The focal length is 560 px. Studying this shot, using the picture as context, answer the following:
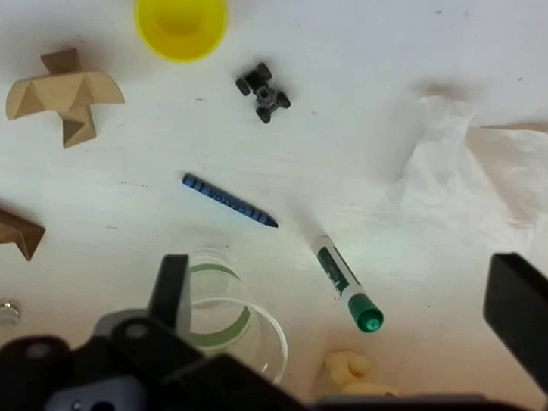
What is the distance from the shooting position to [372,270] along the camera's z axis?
47.8cm

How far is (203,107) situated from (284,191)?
0.299 feet

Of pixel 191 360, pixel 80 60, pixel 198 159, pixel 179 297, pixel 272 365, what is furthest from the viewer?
pixel 272 365

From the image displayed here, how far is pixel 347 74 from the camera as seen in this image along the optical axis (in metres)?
0.41

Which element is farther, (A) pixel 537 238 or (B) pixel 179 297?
(A) pixel 537 238

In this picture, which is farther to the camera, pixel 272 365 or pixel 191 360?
pixel 272 365

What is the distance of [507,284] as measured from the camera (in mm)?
153

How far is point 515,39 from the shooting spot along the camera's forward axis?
42.8 centimetres

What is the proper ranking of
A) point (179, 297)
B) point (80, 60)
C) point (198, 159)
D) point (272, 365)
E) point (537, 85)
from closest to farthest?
point (179, 297) → point (80, 60) → point (198, 159) → point (537, 85) → point (272, 365)

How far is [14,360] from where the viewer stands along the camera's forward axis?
0.334 feet

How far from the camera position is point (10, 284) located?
423mm

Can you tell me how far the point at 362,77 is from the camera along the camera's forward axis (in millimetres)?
416

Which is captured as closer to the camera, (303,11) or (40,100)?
(40,100)

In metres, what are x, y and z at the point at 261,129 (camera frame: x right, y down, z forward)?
(-0.010, -0.057, 0.416)

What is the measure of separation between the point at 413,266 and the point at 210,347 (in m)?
0.18

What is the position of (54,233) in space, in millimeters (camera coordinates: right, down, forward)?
(-168, 21, 414)

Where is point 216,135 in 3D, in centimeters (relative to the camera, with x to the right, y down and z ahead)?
(-4.3, -5.2, 41.1)

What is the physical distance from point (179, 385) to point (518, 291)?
9.6 cm

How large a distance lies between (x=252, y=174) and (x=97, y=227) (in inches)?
4.96

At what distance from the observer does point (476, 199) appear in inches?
17.70

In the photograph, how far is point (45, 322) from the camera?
0.44 metres

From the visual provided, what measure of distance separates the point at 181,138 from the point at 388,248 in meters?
0.20

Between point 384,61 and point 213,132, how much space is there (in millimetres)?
136
